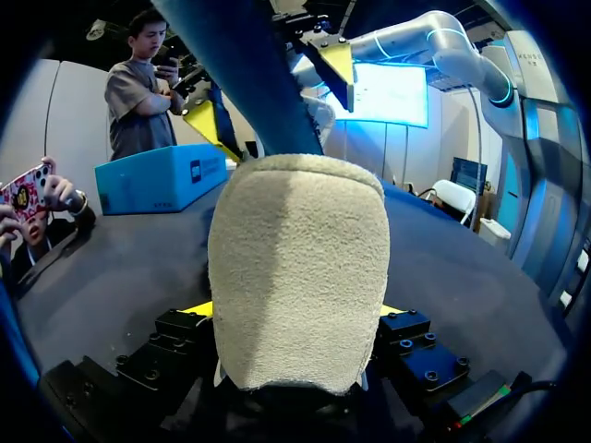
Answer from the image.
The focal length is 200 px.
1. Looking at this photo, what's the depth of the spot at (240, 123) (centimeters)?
221.1 centimeters
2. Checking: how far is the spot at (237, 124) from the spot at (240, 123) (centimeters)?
4.0 centimeters
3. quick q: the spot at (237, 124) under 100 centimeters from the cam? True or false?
false
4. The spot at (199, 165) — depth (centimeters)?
44.3 centimeters
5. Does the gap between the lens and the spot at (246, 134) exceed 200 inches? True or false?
false
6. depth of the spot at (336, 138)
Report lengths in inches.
79.7 inches
